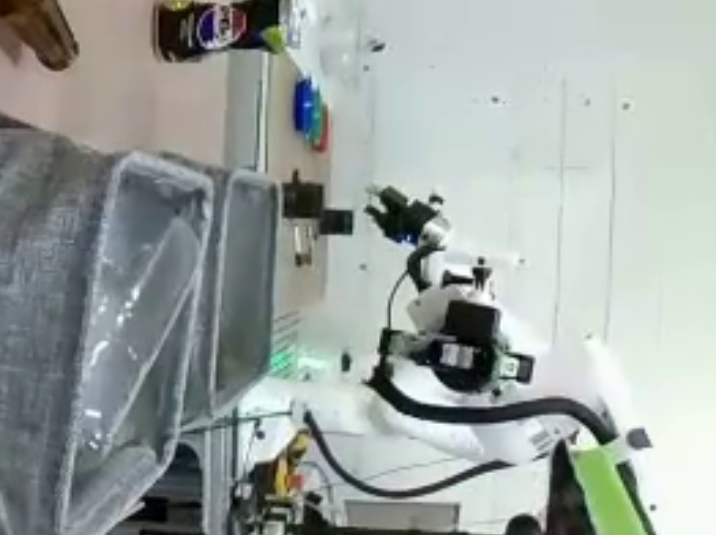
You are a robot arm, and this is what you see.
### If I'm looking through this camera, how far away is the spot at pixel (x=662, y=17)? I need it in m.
3.688m.

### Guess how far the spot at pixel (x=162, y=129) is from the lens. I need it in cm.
93.0cm.

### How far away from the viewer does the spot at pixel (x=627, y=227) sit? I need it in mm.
3781mm.

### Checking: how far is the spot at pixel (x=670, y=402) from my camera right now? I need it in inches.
150.6in.

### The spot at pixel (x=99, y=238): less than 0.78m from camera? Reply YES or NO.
YES.

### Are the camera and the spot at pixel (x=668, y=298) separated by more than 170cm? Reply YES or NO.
YES.

